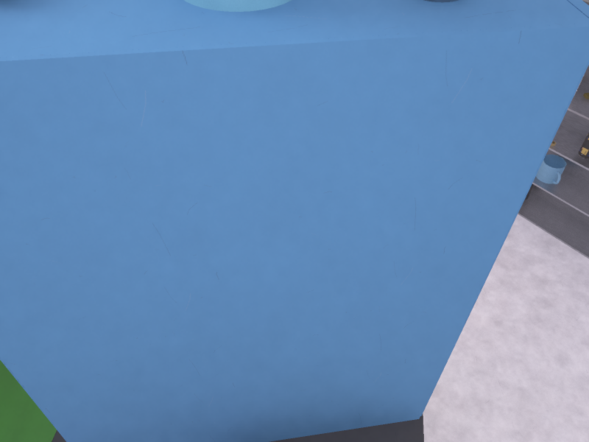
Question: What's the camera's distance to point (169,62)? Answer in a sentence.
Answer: By my estimate, point (169,62) is 11.3 in from the camera.

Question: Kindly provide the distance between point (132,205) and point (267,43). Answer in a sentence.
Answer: Point (132,205) and point (267,43) sit about 5.9 in from each other.

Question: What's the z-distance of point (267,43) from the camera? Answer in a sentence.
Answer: Point (267,43) has a depth from the camera of 11.4 in.

